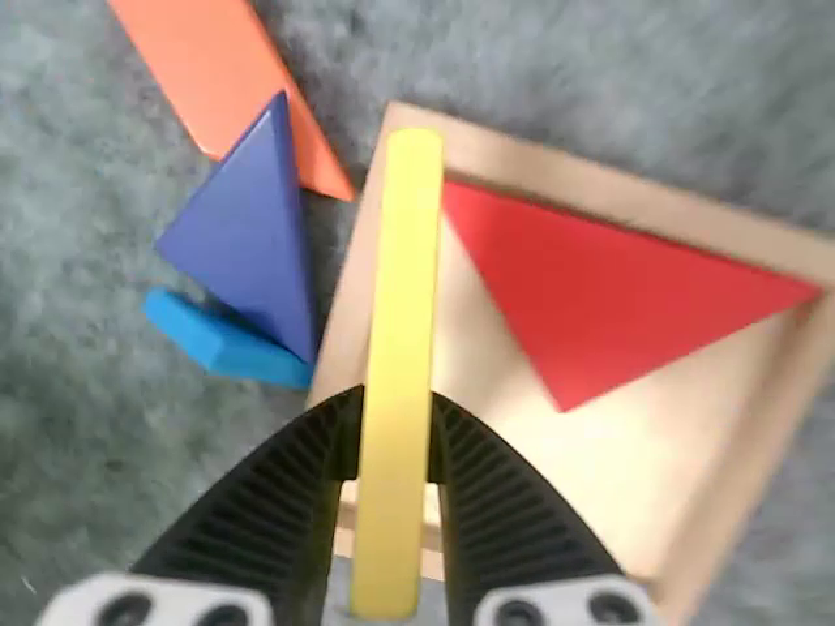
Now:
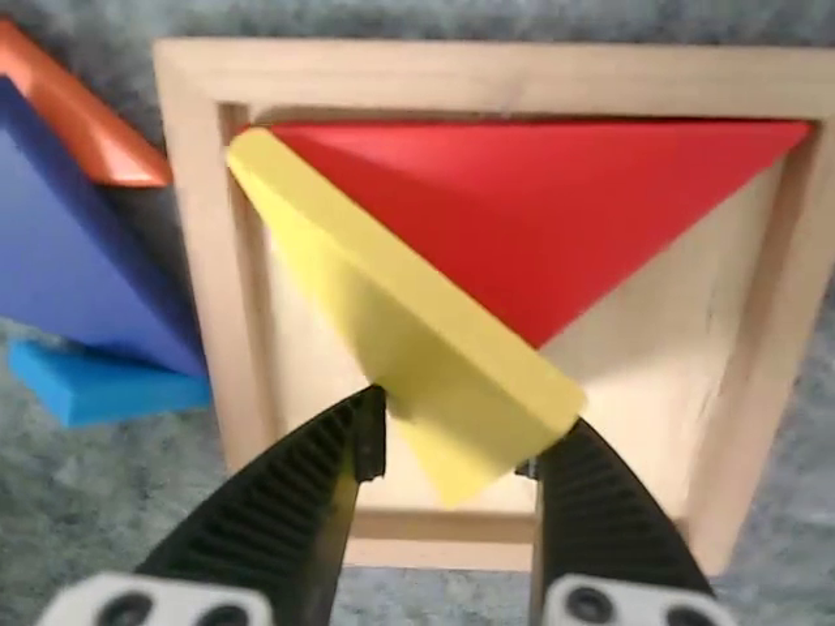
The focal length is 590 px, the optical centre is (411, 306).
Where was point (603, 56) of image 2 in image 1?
[699, 204]
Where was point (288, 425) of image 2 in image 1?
hidden
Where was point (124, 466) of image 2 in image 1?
[193, 426]
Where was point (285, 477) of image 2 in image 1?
on the gripper
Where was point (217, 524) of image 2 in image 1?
on the gripper
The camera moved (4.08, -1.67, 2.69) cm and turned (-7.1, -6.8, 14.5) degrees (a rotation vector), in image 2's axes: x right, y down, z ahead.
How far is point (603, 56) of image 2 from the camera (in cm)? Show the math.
In image 1: (699, 204)
Lens distortion: small
With the camera's turn undone = (699, 204) rotated by (7.1, 6.8, -14.5) degrees = (755, 31)
Parallax in x = 755 - 603 = 152 px
Pixels from centre = 755 - 411 = 344 px
Depth = (focal length * move right - pixels from centre * move ahead) / parallax = (590 * 4.08 - 344 * 2.69) / 152 = (2407.2 - 925.36) / 152 = 1481.84 / 152 = 9.7 cm
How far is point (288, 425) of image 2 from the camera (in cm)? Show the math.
In image 1: hidden, so can't triangulate
Estimated depth ~ 14.8 cm
